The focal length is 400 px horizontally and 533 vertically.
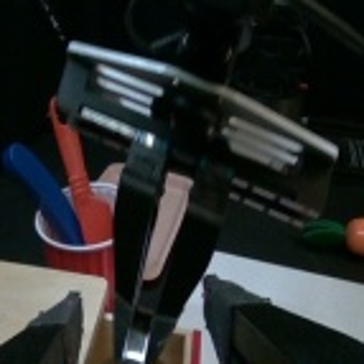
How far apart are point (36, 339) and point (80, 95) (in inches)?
4.95

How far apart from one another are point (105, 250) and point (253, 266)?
0.222 meters

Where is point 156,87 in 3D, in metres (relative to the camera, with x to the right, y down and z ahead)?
(-0.013, -0.035, 0.201)

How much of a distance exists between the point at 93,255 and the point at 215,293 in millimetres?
228

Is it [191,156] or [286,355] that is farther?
[191,156]

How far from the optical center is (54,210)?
33.9 cm

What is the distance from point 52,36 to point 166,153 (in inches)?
27.32

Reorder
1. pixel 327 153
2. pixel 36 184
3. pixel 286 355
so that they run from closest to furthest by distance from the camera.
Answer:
1. pixel 286 355
2. pixel 327 153
3. pixel 36 184

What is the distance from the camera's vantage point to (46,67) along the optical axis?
80.0 cm

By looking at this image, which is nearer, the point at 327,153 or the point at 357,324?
the point at 327,153

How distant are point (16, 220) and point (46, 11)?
354mm

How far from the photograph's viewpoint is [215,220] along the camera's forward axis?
201 mm

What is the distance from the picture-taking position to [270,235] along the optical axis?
553 millimetres

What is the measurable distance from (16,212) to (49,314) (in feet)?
1.664

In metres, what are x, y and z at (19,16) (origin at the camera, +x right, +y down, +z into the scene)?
(-0.292, -0.223, 0.706)

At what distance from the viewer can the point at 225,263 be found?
0.505 meters

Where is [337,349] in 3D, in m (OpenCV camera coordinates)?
(0.034, 0.028, 0.089)

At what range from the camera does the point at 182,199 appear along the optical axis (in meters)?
0.623

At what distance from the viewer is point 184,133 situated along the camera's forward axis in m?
0.204

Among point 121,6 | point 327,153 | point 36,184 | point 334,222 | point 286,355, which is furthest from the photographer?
point 121,6

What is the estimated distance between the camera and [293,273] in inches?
19.43

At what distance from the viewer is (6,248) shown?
51.6 cm
